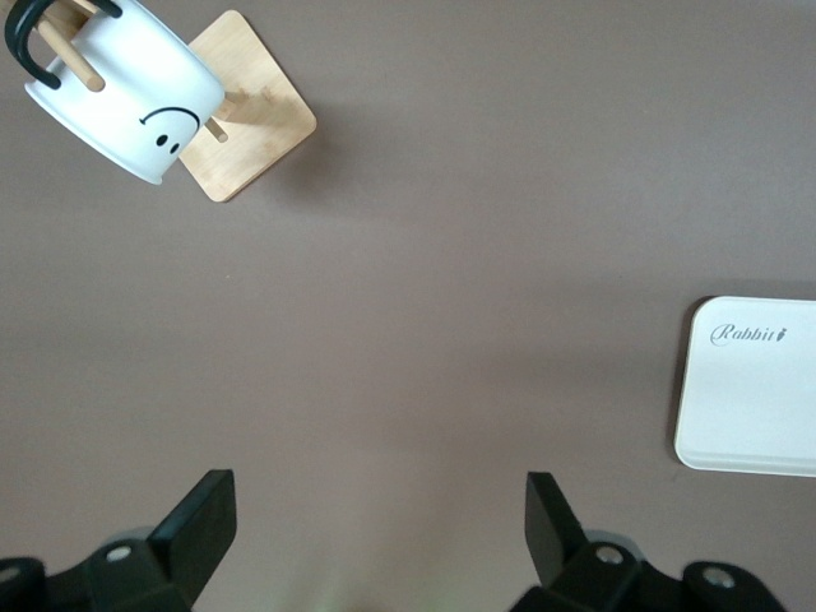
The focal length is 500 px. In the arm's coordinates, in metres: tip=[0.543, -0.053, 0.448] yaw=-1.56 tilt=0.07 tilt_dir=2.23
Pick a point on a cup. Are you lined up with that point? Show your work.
Cup: pixel (120, 82)
Spot straight below the gripper: (425, 313)
Error right in the image ≈ -0.176 m
Error up in the image ≈ 0.188 m
Image right, in the arm's axes = (cos(yaw), sin(yaw)) = (cos(-1.56), sin(-1.56)) = (0.011, -1.000)
Image up, in the arm's axes = (-sin(yaw), cos(yaw)) = (1.000, 0.011)
Move = error right * image right + error up * image up = -0.176 * (0.011, -1.000) + 0.188 * (1.000, 0.011) = (0.186, 0.178) m
Target = tip + move = (0.543, -0.053) + (0.186, 0.178) = (0.729, 0.125) m
Length of the move = sqrt(0.186^2 + 0.178^2) = 0.257 m
Lined up (within 0.02 m)? 0.257 >= 0.02, so no
